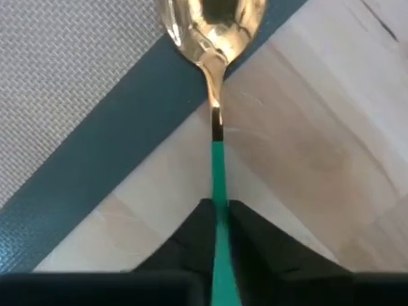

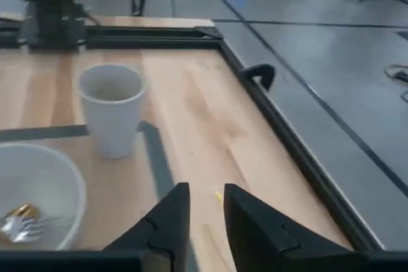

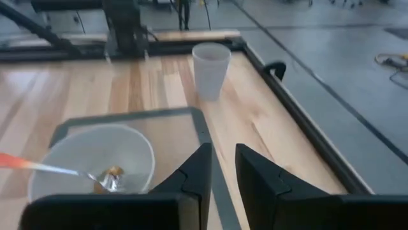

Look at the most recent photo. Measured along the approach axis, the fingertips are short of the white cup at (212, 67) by 338 mm.
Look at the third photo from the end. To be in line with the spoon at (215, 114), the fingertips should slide 3 mm left.
